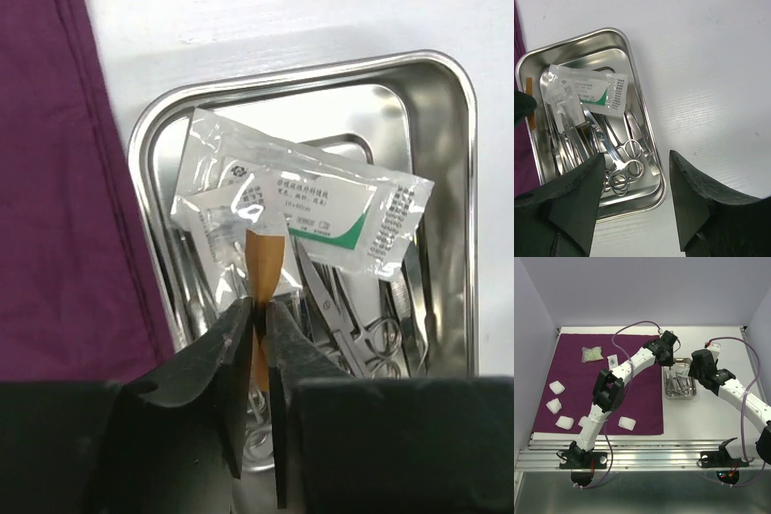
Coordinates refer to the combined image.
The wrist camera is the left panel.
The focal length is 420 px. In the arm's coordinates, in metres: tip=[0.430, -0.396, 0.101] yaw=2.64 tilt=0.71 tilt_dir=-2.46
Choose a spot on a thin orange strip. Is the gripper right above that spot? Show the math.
Thin orange strip: at (262, 262)
Going straight down, the gripper lands at: (258, 309)
Gap right in the picture ≈ 0.001 m
Gap up in the picture ≈ 0.017 m
Picture right, in the arm's axes = (cos(yaw), sin(yaw)) = (cos(2.64), sin(2.64)) = (-0.877, 0.481)
Picture up, in the arm's axes = (-sin(yaw), cos(yaw)) = (-0.481, -0.877)
Move = gap right × picture right + gap up × picture up = 0.001 × (-0.877, 0.481) + 0.017 × (-0.481, -0.877) = (-0.009, -0.014) m
New position = tip + move = (0.430, -0.396) + (-0.009, -0.014) = (0.421, -0.410) m
Distance to move = √((-0.009)² + (-0.014)²) = 0.017 m
Lined up (within 0.02 m)? 0.017 < 0.02, so yes
